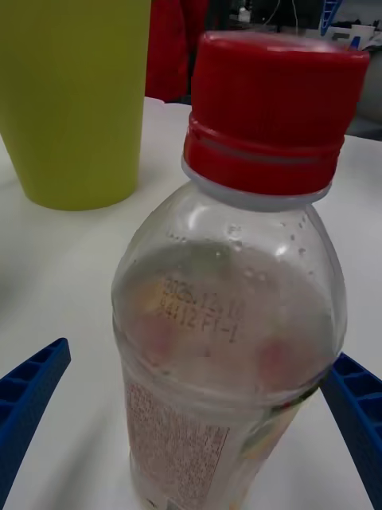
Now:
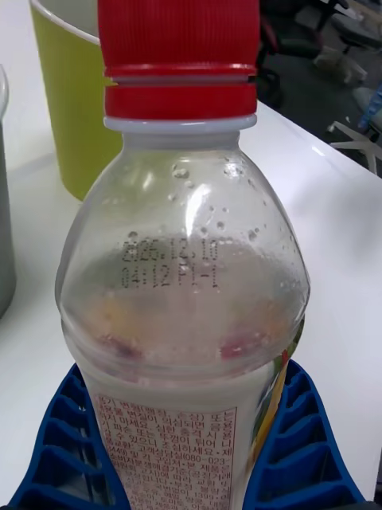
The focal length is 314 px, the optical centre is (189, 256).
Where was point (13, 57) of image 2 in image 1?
out of view
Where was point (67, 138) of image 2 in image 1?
[13, 123]
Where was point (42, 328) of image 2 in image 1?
[14, 335]
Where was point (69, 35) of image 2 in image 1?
out of view
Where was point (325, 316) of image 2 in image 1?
[370, 252]
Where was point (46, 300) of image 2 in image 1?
[17, 304]
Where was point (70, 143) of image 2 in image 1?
[18, 128]
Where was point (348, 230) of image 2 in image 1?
[353, 178]
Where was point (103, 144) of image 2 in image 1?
[51, 112]
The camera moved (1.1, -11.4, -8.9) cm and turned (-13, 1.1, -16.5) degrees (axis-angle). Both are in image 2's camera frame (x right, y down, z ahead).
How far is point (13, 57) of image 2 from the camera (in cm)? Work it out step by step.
Match in image 1: out of view, so can't triangulate
Depth ~ 59.5 cm
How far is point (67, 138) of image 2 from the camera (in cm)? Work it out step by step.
Match in image 1: (13, 123)
Lens distortion: small
With the camera's turn undone = (13, 123) rotated by (13, -1.1, 16.5) degrees = (40, -30)
Parallax in y = -30 - 138 = -168 px
Pixels from centre = -30 - 256 = -286 px
Depth = (focal length * move down - pixels from centre * move ahead) / parallax = (314 * (-11.4) - (-286) * (-8.9)) / (-168) = (-3579.6 - 2545.4) / (-168) = -6125 / (-168) = 36.5 cm
